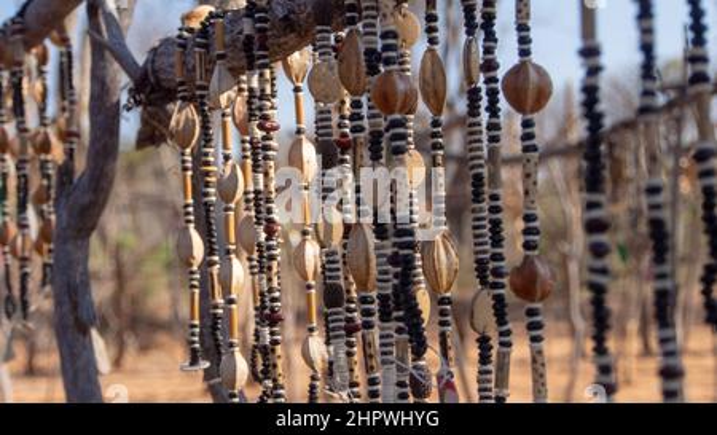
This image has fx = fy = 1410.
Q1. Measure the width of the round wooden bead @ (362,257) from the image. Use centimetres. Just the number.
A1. 2.0

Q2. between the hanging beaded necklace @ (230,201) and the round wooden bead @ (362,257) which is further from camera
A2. hanging beaded necklace

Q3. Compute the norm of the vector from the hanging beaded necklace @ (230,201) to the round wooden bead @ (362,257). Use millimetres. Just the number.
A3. 268

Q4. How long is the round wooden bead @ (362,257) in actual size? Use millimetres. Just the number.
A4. 50

